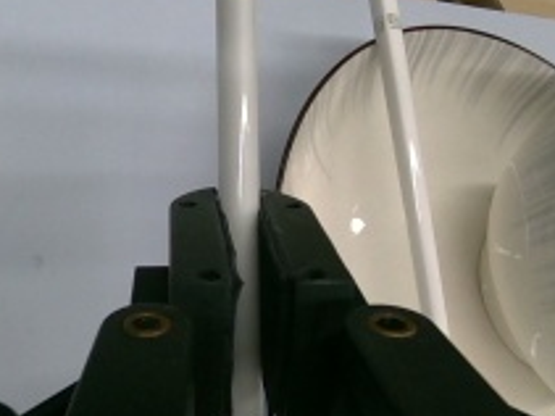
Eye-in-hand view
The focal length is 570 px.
depth of pixel column 385, row 298: 18.7 centimetres
pixel column 259, row 293 camera distance: 9.7 centimetres
real distance pixel column 532, row 122 to pixel column 117, row 283: 17.2 centimetres
pixel column 269, row 335/pixel column 117, row 283 farther from lens: Pixel column 117, row 283
closer: pixel column 90, row 327 or pixel column 532, row 122: Pixel column 90, row 327
pixel column 72, row 85 z distance from camera: 16.7 centimetres
